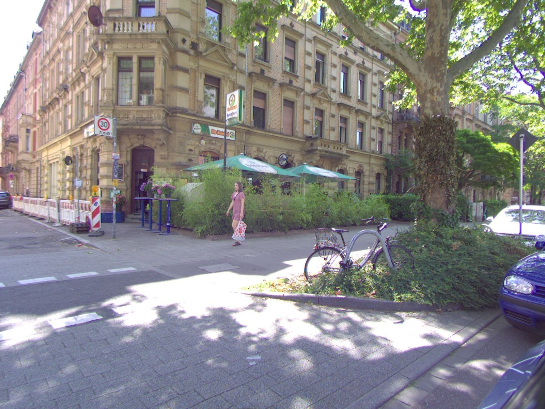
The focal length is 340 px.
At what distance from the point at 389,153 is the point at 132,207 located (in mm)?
21799

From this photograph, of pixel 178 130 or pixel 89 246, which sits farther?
pixel 178 130

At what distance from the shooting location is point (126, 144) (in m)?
15.7

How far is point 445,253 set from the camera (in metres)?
5.78

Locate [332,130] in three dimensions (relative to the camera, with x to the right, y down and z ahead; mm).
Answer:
(4298, -5070, 24529)

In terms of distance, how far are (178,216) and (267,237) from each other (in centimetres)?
367

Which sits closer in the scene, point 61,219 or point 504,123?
point 61,219

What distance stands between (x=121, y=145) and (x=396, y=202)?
15.6m

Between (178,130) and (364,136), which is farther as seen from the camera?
(364,136)

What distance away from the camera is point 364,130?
2781 centimetres

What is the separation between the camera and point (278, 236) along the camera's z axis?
11.9m

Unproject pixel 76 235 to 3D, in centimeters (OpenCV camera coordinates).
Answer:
(-658, 100, 1091)

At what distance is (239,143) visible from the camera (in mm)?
18410

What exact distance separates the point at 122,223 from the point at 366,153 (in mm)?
19811

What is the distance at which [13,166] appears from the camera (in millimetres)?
40320

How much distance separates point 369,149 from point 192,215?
20.5 metres

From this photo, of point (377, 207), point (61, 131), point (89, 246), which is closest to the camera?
point (89, 246)

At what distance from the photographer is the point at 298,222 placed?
13.5 meters

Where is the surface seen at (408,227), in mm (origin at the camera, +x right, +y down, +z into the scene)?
(2808, 468, 7249)

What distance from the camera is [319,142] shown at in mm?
21754

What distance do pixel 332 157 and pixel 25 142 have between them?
100ft

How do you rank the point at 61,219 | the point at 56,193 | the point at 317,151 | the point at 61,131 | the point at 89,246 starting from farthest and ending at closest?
the point at 56,193 > the point at 61,131 > the point at 317,151 > the point at 61,219 > the point at 89,246

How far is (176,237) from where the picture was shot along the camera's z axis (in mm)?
10553
